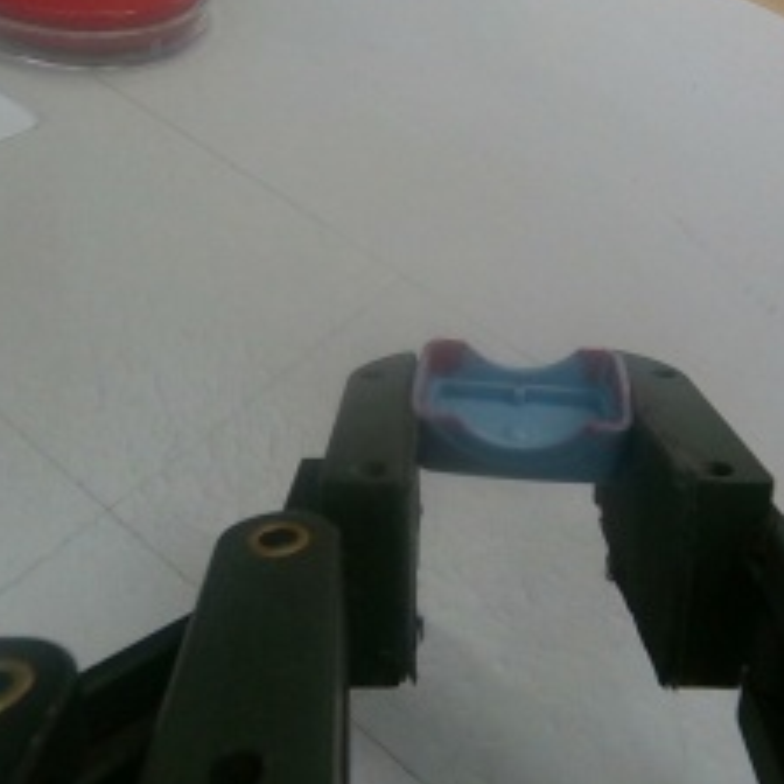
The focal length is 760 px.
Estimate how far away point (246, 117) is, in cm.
22.8
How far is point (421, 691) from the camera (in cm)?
13.0
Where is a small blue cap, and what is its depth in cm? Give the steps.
Pixel: (516, 414)
Edges: (415, 405), (632, 420)
Span in the image = √((632 - 415)² + (420 - 405)²) = 218 px
Real span ≈ 2.3 cm
Distance from the camera = focal length × real span / span in the image = 760 × 2.3 / 218 = 8.0 cm
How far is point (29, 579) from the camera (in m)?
0.13
